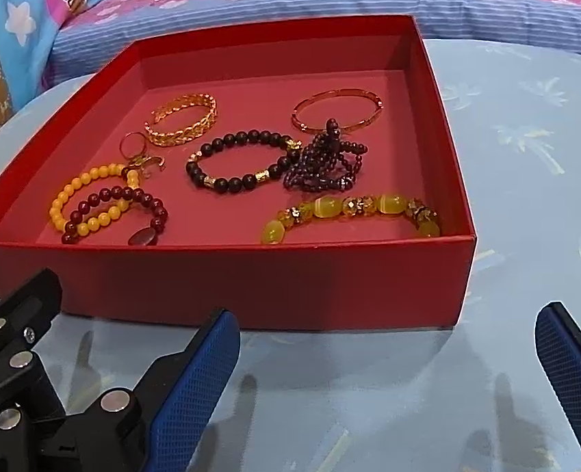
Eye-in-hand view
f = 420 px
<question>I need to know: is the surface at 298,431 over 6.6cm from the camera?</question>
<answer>Yes</answer>
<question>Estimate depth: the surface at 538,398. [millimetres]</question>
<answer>125mm</answer>
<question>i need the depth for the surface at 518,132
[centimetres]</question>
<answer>23.3cm</answer>
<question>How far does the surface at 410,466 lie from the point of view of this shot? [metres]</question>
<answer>0.121m</answer>
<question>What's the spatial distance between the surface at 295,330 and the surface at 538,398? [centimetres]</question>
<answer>9.6cm</answer>
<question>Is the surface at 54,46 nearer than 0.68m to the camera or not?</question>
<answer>Yes</answer>
